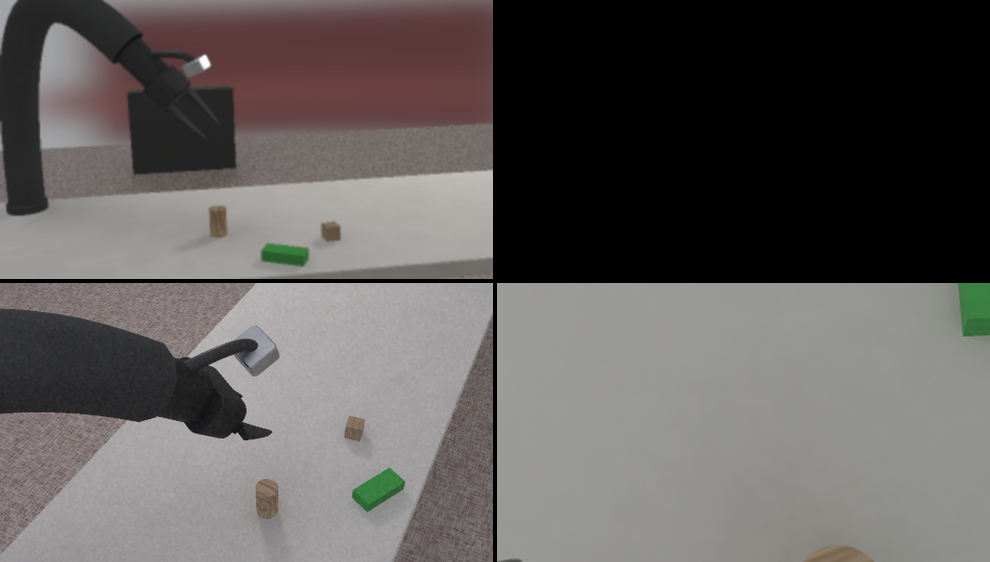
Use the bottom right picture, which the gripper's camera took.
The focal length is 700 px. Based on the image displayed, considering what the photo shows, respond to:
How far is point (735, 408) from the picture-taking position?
334 mm

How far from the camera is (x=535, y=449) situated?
1.135 ft

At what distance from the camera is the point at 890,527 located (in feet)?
1.001

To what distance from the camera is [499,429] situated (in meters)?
0.353

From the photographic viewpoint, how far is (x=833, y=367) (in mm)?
331

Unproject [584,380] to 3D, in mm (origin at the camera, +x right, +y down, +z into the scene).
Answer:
(-81, -21, 353)

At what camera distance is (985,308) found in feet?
1.003

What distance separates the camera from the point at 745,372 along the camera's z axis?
338 millimetres

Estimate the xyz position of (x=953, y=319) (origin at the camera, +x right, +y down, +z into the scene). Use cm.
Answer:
(9.9, -4.8, 32.7)

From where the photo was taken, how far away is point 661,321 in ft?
1.164

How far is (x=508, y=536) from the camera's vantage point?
0.335 meters
